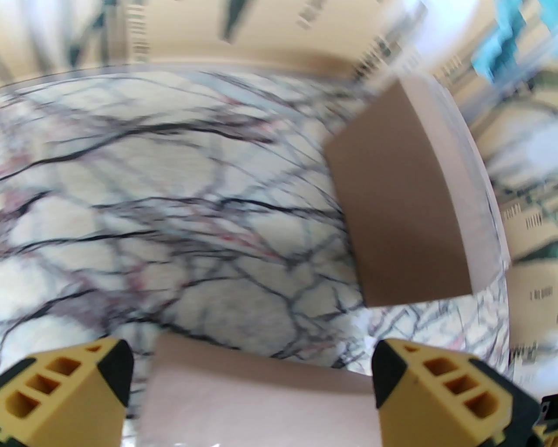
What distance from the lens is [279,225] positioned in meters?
0.34

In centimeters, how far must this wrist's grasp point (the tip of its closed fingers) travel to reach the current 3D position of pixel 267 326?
22.2

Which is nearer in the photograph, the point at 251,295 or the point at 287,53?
the point at 251,295

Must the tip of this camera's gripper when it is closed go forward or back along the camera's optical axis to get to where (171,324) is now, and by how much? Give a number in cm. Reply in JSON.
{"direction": "forward", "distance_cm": 17.9}

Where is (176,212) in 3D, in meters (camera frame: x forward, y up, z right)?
(0.308, 0.002, -0.083)

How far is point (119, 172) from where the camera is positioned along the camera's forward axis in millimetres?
301

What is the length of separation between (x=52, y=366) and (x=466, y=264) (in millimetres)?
283

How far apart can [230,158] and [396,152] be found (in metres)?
0.19

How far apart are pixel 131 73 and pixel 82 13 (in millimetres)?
125

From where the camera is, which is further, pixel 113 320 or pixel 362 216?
pixel 362 216

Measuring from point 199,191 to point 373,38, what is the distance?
1.239 ft

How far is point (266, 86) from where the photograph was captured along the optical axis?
1.324 feet

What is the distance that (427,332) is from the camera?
362 millimetres

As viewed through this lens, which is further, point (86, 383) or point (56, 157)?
point (56, 157)

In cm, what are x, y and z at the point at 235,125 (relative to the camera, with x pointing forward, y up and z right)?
(36.5, 11.4, -2.3)

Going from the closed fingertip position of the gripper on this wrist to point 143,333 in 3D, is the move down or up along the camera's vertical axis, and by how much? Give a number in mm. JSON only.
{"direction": "down", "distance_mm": 73}

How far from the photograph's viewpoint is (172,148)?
32.9 cm

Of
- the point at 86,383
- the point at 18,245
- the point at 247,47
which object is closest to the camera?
the point at 86,383

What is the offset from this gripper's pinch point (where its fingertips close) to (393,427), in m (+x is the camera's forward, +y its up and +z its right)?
(-0.026, -0.024, 0.051)

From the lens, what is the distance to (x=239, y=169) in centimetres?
34.7

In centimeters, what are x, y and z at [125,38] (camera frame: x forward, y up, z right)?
(31.3, 24.2, -17.6)

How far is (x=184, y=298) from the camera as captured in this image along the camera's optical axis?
0.28 m

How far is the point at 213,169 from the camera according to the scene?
0.34m

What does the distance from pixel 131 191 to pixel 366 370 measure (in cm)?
36.2

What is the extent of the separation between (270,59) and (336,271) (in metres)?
0.34

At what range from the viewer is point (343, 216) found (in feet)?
1.22

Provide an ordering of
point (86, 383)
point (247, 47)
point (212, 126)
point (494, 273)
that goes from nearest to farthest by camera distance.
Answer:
point (86, 383)
point (494, 273)
point (212, 126)
point (247, 47)
